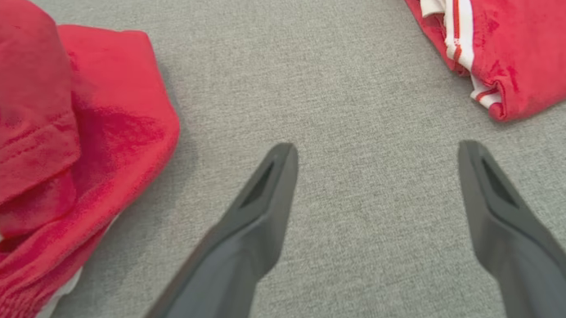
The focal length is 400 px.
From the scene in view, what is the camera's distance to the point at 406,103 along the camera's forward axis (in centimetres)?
22.3

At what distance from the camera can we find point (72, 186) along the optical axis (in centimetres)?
19.0

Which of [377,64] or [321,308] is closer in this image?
[321,308]

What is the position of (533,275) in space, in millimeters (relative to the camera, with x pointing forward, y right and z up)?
(67, 44, -21)

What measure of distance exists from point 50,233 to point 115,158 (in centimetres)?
3.9

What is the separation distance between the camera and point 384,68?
0.245 meters

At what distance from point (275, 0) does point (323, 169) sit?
7.04 inches

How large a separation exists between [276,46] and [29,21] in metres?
0.138

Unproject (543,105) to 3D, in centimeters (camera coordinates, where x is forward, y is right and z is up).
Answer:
(19.8, 14.2, 2.8)

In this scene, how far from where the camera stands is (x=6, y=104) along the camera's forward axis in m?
0.170

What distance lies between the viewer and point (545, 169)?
184mm

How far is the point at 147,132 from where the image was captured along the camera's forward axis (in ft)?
0.669

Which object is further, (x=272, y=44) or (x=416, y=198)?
(x=272, y=44)

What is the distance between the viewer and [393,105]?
0.223m

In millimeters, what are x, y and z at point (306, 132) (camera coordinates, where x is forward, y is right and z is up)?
(222, 13, 15)

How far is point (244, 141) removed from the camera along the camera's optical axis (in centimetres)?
22.4

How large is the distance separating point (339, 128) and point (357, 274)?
81 mm

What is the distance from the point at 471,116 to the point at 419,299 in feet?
0.347

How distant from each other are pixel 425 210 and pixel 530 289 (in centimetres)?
12.0

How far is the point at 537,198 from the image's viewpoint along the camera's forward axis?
0.176 metres

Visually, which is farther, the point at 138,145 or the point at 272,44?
the point at 272,44
